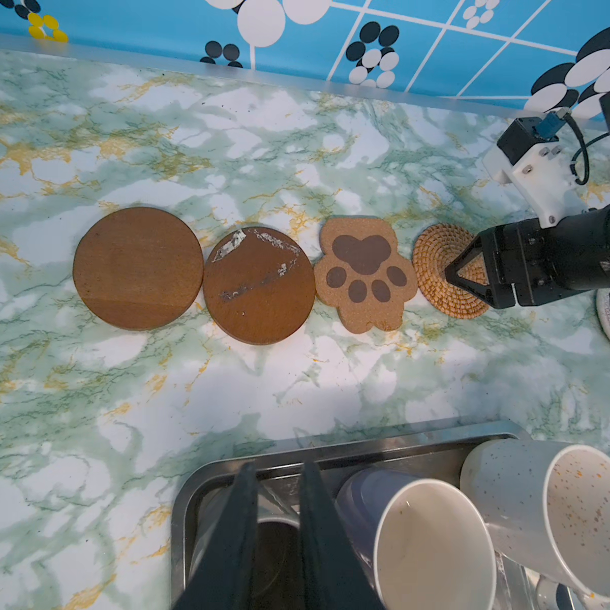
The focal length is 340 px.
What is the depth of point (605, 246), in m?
0.244
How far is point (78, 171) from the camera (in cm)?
33.2
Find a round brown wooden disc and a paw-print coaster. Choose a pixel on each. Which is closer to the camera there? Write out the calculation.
Round brown wooden disc: at (139, 263), depth ≈ 30.8 cm
Paw-print coaster: at (365, 276), depth ≈ 36.0 cm
Depths: 30.8 < 36.0
Answer: round brown wooden disc
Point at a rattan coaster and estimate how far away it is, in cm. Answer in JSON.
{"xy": [444, 240], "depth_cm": 39.8}
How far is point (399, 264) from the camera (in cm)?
37.3
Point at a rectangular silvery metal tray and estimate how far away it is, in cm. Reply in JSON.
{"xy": [426, 454], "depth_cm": 32.1}
